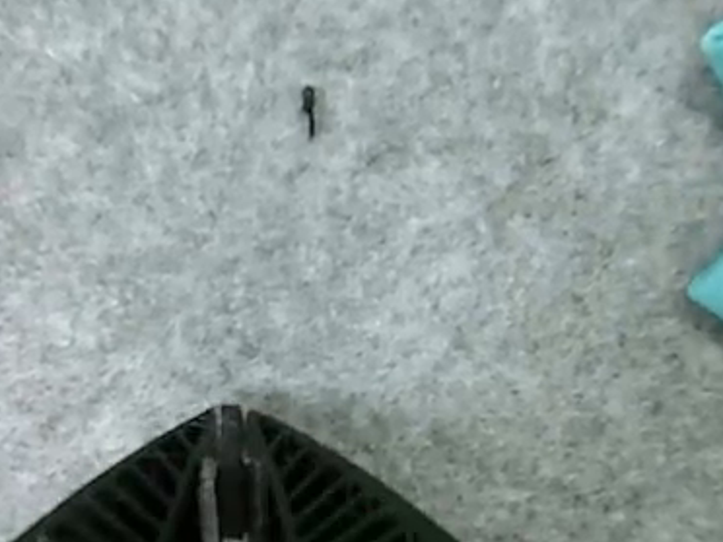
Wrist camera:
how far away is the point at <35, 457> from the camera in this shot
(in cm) 15.0 cm
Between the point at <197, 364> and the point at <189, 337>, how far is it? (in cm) 0.5 cm
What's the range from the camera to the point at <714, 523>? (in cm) 15.6 cm
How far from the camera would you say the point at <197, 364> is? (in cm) 14.8 cm
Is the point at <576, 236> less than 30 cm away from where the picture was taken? Yes
